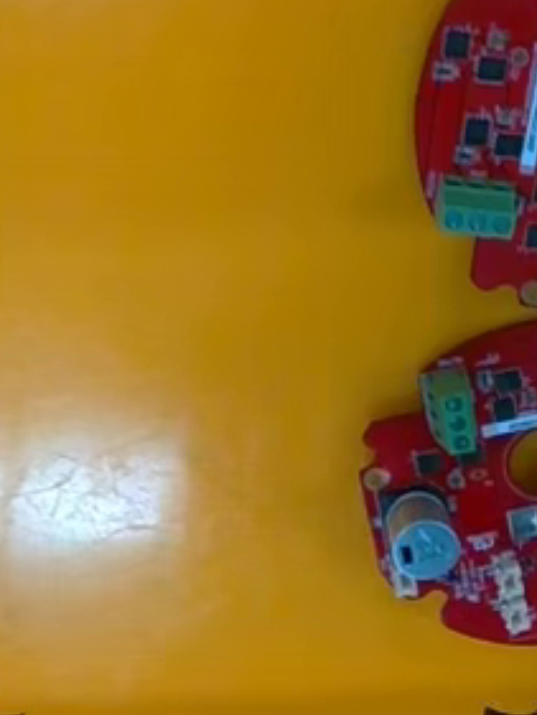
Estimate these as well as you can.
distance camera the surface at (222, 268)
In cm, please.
22.9 cm or so.
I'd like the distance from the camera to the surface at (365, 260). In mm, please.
I'd say 229 mm.
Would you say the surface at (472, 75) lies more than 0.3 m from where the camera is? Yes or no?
No.
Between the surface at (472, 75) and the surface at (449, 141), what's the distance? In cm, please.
They're about 1.5 cm apart.
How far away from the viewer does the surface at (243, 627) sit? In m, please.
I'd estimate 0.286 m.
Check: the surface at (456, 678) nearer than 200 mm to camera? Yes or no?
No.
